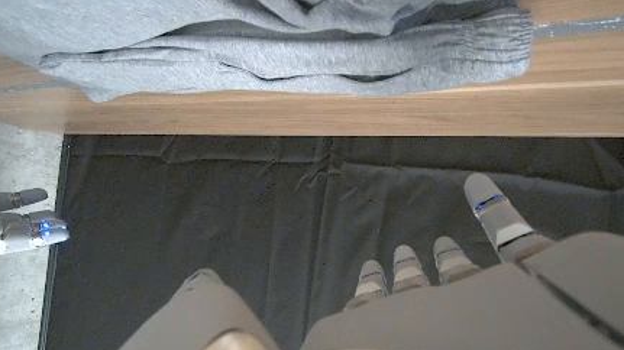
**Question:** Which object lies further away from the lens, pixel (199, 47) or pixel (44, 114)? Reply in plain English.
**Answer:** Pixel (44, 114), it's more distant.

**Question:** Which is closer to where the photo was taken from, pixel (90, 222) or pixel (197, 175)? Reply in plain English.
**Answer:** Pixel (197, 175) is nearer.

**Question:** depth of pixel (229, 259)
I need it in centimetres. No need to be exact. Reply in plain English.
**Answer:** Close to 62cm.

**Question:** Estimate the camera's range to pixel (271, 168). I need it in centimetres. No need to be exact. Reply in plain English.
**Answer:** Around 63cm.

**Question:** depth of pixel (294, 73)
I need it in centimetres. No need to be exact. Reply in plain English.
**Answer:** 28cm or so.

